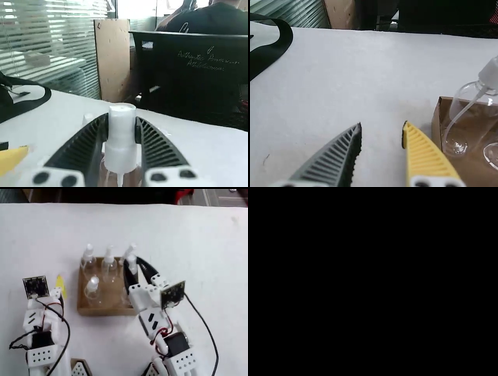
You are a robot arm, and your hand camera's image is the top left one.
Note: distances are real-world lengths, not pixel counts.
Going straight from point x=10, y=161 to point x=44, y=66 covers 80.4cm.
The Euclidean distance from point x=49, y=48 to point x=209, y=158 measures 89.8cm.
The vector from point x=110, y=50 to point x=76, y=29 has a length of 29.2cm.
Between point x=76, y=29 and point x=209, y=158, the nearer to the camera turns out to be point x=209, y=158.
